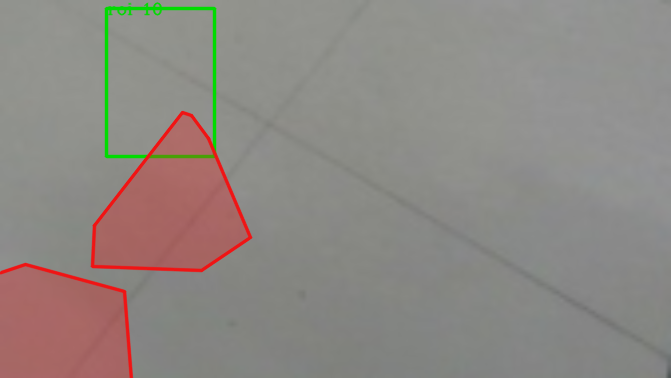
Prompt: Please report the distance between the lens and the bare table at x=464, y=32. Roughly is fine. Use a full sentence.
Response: In camera coordinates, the bare table at x=464, y=32 has a depth of 22 cm.

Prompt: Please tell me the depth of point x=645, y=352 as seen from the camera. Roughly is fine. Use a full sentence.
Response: Looking through the camera, point x=645, y=352 is about 18 cm away.

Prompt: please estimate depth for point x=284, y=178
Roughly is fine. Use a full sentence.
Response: From the viewpoint of this photo, point x=284, y=178 is 20 cm away.

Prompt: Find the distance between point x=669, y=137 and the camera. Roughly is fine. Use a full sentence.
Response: From the viewpoint of this photo, point x=669, y=137 is 21 cm away.

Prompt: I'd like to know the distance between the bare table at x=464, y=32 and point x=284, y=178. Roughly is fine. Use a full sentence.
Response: distance from the bare table at x=464, y=32 to point x=284, y=178 is roughly 7 cm

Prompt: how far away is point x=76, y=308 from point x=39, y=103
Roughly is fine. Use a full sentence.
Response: The actual distance between point x=39, y=103 and point x=76, y=308 is close to 6 cm.

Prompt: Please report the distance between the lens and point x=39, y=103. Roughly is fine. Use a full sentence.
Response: Point x=39, y=103 sits 21 cm from the camera.

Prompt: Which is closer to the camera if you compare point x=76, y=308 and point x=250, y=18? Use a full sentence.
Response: Looking at point x=76, y=308 and point x=250, y=18, the camera sits closer to point x=76, y=308.

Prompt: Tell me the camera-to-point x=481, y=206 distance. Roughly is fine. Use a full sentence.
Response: From where the picture was taken, point x=481, y=206 is about 20 cm away.

